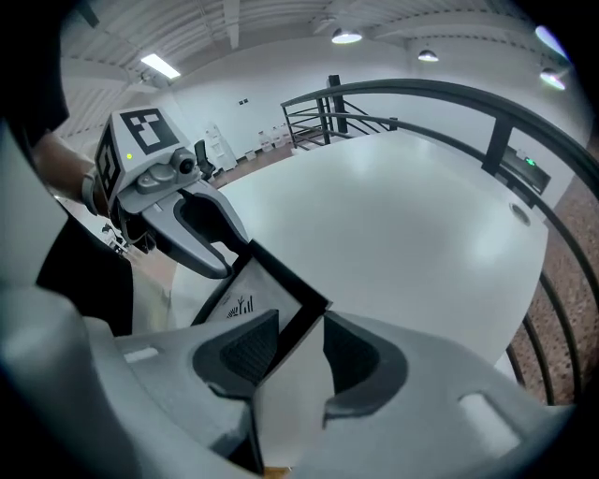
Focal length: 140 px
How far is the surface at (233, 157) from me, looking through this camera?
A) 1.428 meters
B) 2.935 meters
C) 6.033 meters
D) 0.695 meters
B) 2.935 meters

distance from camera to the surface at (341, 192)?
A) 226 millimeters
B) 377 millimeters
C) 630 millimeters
A) 226 millimeters

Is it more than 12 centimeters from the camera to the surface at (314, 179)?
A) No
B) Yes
B) Yes

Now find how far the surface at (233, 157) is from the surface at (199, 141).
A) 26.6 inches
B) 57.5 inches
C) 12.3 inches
B) 57.5 inches

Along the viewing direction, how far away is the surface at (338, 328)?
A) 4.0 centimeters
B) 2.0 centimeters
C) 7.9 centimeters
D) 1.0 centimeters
C) 7.9 centimeters

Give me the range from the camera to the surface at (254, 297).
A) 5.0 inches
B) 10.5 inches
A) 5.0 inches

